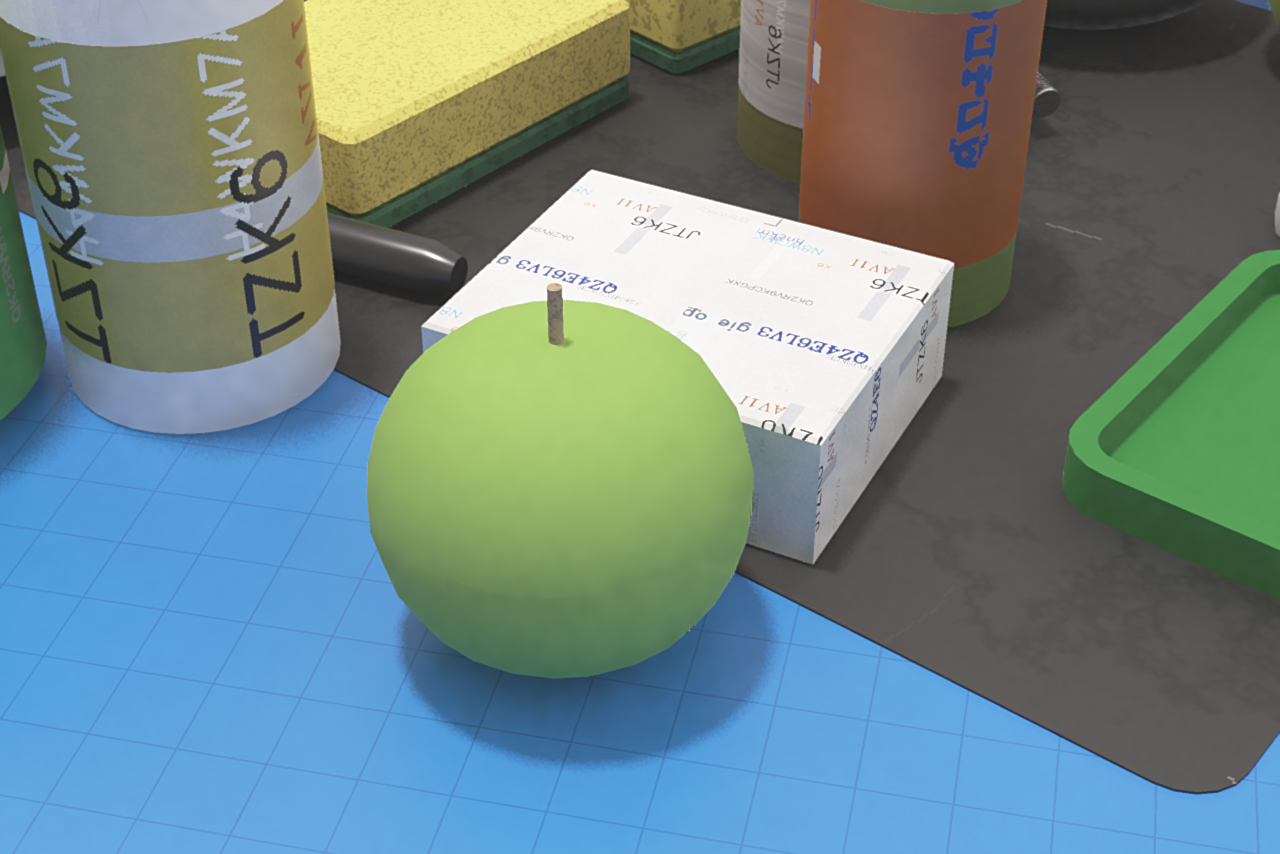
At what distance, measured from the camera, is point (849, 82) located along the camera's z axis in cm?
40.1

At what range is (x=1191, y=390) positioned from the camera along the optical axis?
406mm

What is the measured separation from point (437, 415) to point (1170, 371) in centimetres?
16.5

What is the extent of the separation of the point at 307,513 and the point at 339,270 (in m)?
0.08

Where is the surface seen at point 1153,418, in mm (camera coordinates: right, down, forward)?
(103, -2, 398)

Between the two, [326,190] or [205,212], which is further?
[326,190]

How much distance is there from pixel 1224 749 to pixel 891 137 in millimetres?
142

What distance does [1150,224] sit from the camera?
1.525 feet

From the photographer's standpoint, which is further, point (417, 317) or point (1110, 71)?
point (1110, 71)

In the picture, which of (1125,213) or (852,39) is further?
(1125,213)

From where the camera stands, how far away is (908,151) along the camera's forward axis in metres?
0.40

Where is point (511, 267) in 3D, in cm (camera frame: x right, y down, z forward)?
(-2.5, -3.2, 39.5)

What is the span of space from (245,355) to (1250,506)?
19.6 cm

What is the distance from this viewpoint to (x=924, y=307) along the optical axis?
386 millimetres

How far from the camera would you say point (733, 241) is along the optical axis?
0.40 metres

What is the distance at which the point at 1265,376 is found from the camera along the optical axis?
1.344 ft

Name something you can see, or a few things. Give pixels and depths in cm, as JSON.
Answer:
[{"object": "sponge", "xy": [452, 91], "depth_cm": 46.1}]

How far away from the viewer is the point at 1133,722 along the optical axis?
334 millimetres
